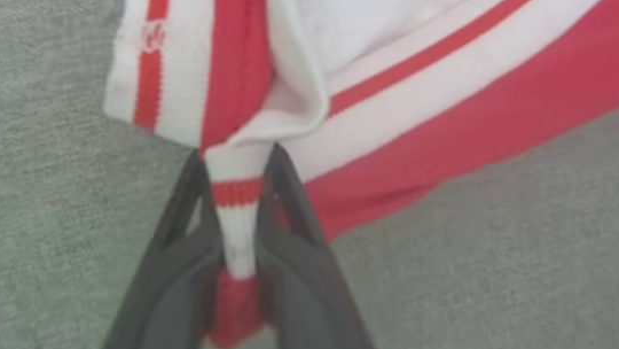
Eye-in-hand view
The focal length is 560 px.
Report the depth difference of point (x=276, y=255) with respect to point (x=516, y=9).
-2 inches
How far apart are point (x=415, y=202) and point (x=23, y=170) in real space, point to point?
4 inches
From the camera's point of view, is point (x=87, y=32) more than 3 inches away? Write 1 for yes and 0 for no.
1
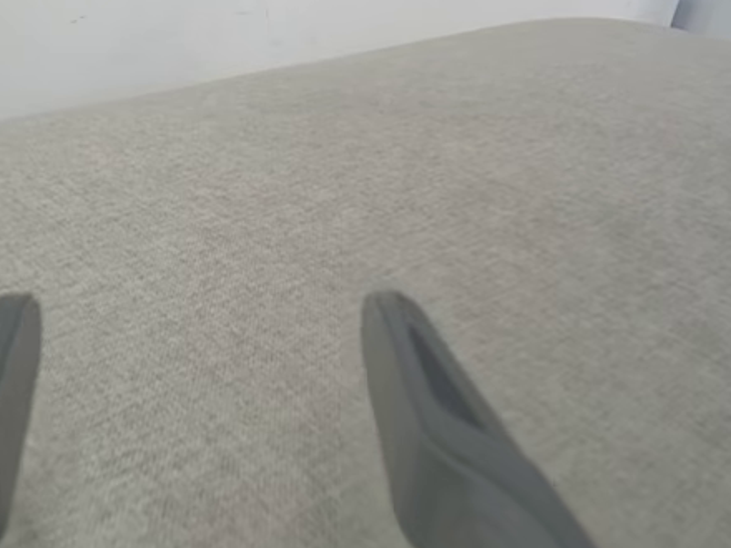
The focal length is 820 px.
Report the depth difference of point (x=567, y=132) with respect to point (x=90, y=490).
7 inches
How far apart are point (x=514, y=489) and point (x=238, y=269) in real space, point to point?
5 inches
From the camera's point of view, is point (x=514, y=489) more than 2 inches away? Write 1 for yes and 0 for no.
1
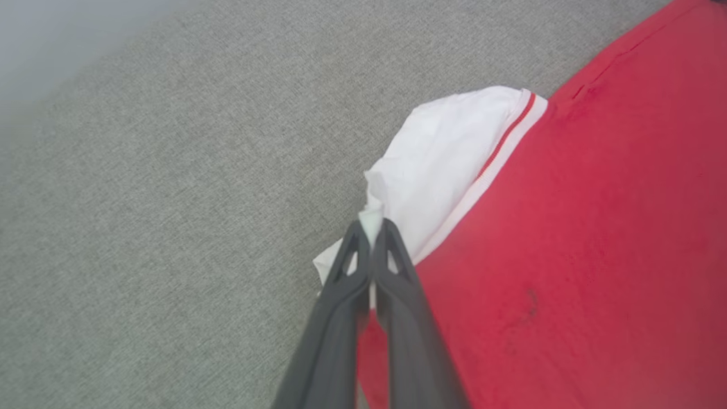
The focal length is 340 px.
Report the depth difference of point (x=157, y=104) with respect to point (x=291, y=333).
2 inches
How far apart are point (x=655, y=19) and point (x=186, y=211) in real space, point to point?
14 inches
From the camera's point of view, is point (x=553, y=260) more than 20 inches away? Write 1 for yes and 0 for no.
0
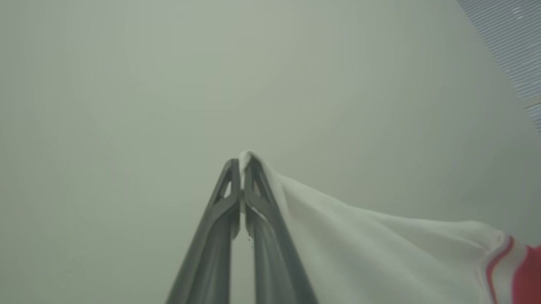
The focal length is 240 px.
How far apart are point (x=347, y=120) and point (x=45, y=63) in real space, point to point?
23 inches
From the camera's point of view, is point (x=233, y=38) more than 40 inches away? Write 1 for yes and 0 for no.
0
